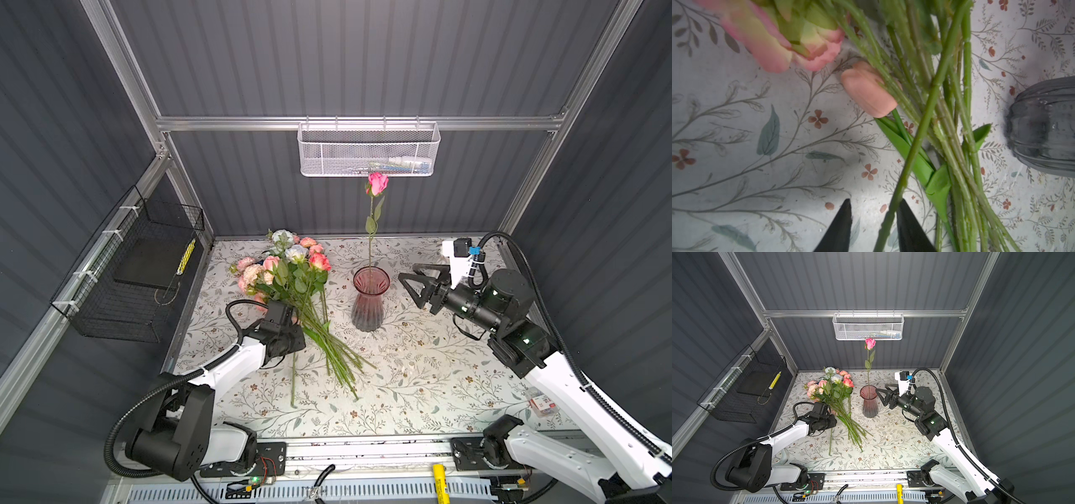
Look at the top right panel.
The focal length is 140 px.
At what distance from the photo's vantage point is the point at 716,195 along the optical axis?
0.320 feet

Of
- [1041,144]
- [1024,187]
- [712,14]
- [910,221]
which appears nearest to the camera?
[910,221]

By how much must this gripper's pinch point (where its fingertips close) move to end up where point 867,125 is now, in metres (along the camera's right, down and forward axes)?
(-0.004, -0.051, 0.033)

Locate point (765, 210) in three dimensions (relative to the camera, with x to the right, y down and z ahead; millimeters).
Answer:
(-81, 59, 106)

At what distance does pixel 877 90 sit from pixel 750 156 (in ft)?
0.334

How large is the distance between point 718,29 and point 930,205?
0.729ft

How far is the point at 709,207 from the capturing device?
96mm

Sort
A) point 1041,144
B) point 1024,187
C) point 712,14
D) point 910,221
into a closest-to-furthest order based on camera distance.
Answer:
point 910,221
point 712,14
point 1041,144
point 1024,187

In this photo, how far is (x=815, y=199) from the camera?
11.6 centimetres

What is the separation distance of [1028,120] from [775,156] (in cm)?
25.3

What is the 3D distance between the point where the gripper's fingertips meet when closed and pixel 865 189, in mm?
34

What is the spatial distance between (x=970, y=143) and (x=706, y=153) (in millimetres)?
183

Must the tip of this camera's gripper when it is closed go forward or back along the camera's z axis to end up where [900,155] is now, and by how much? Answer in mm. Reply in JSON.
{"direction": "forward", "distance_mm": 43}

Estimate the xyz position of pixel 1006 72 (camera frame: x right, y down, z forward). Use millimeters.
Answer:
(167, -64, 178)

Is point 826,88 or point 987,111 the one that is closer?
point 826,88

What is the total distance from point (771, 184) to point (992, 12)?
0.927 feet

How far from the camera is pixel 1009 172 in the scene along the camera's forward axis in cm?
18.3

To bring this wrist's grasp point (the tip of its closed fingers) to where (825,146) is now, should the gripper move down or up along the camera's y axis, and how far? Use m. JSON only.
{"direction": "up", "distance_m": 0.036}

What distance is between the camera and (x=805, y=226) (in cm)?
11.4

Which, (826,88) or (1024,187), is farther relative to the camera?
(1024,187)

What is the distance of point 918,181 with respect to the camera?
14.3cm

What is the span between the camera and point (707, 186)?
0.096 m

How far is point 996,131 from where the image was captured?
17.4 cm

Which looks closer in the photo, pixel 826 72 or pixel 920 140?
pixel 920 140

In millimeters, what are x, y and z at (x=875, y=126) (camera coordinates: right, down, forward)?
(2, 0, 129)

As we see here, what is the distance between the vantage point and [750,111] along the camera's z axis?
10.2cm

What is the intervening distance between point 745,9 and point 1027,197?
0.331 metres
